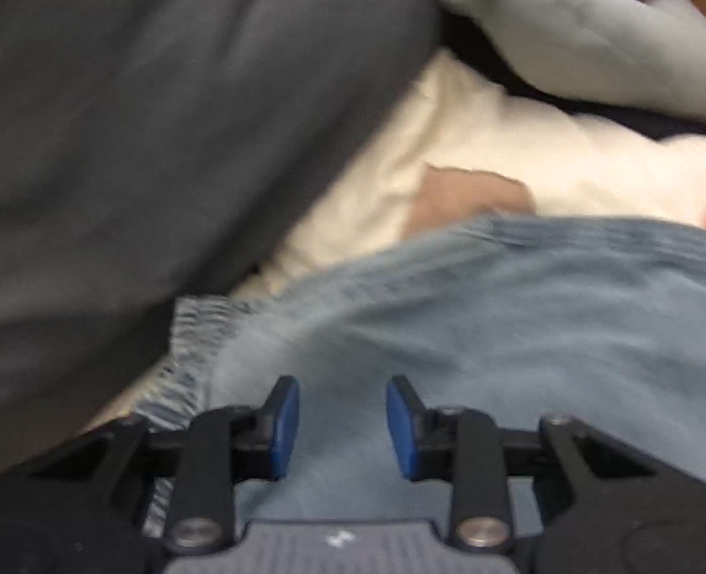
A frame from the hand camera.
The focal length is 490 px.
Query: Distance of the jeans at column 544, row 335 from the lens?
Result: Approximately 0.222 m
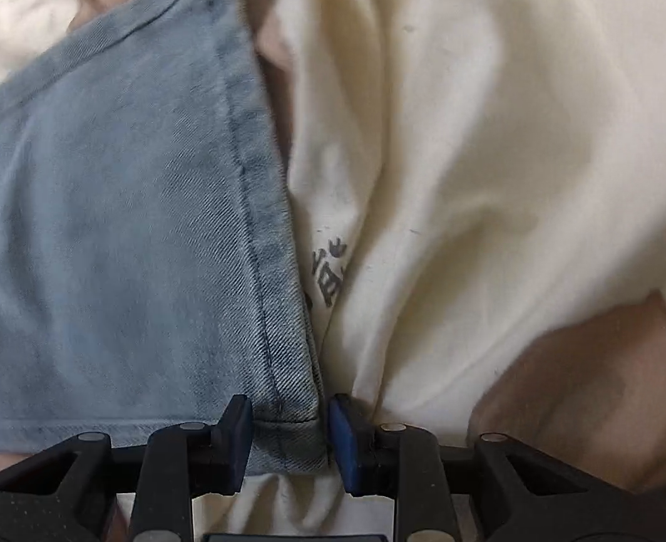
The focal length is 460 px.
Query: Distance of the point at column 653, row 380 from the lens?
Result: Approximately 0.112 m
